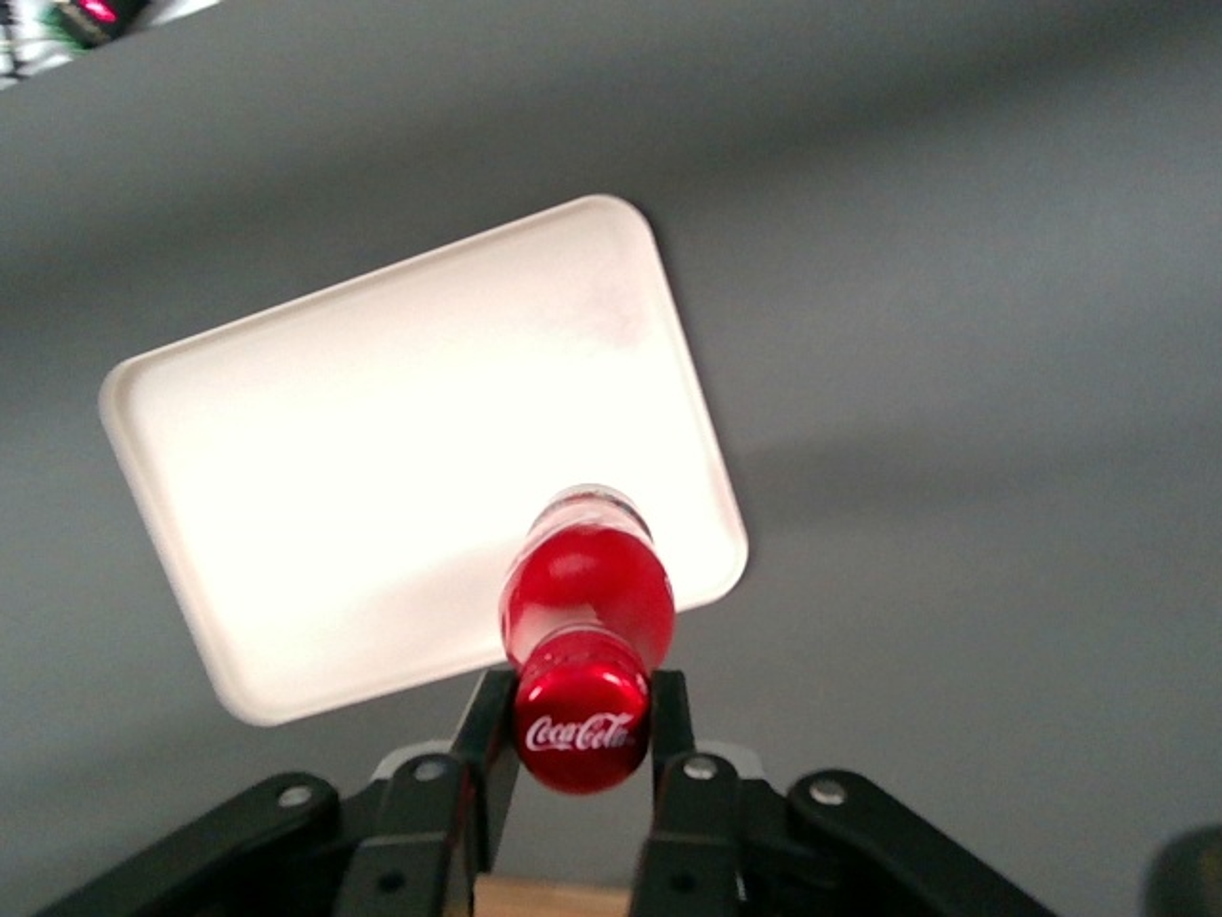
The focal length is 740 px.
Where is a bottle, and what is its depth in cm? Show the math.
Pixel: (587, 602)
Opposite edges: (506, 649), (673, 628)
Apparent size = sqrt((673 - 506)^2 + (649 - 628)^2) = 168 px
Actual size: about 4.3 cm
Depth = focal length * actual size / apparent size = 740 * 4.3 / 168 = 18.9 cm
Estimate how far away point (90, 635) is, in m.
0.507
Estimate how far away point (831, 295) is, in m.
0.450
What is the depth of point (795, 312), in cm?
45.2
